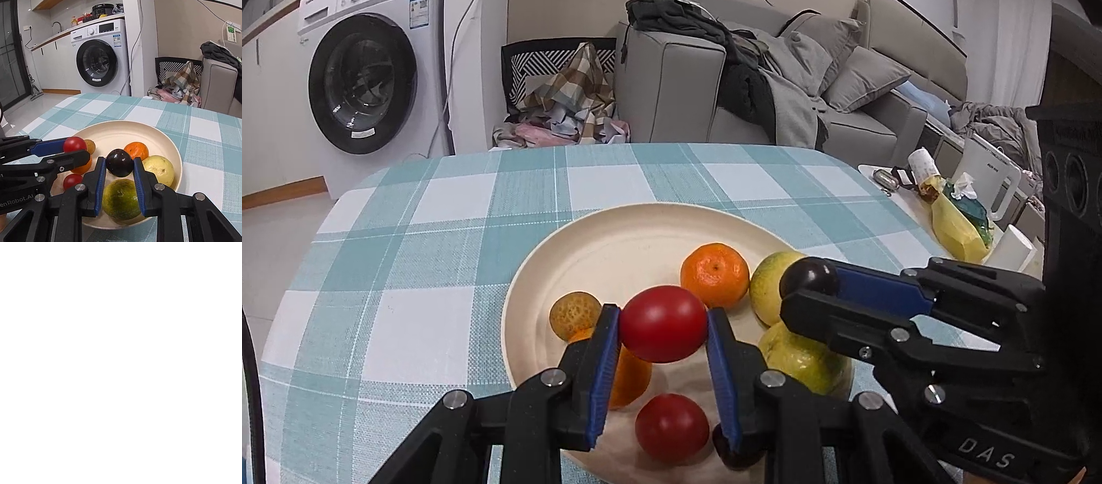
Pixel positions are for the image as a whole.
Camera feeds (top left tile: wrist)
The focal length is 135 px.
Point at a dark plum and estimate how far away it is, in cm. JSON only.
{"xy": [119, 163], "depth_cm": 11.3}
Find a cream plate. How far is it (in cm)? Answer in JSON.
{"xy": [112, 131], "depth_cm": 26.5}
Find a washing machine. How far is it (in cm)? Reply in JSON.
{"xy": [100, 53], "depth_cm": 129.0}
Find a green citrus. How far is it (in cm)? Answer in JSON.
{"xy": [121, 199], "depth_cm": 11.5}
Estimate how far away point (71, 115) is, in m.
0.363
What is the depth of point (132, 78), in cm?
113.4
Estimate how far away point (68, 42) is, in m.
1.244
